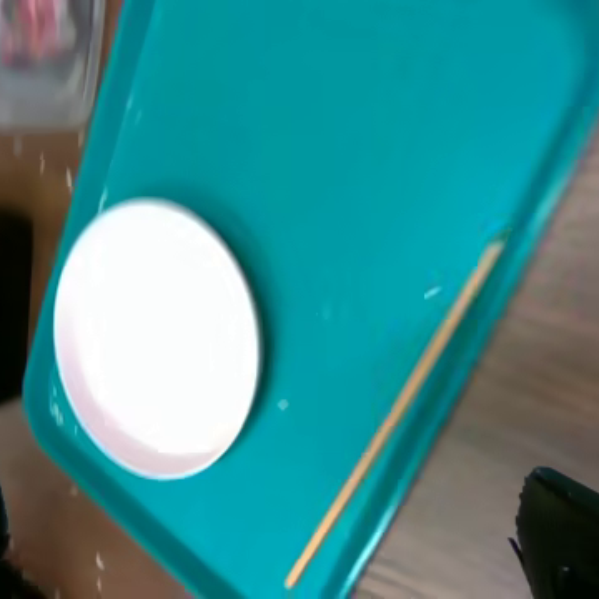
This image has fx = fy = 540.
| the stick at (400, 408) lateral offset from jaws (cm; use signs: + is right) | 7.6 |
| the stick at (400, 408) z-depth (cm) | 29.5 |
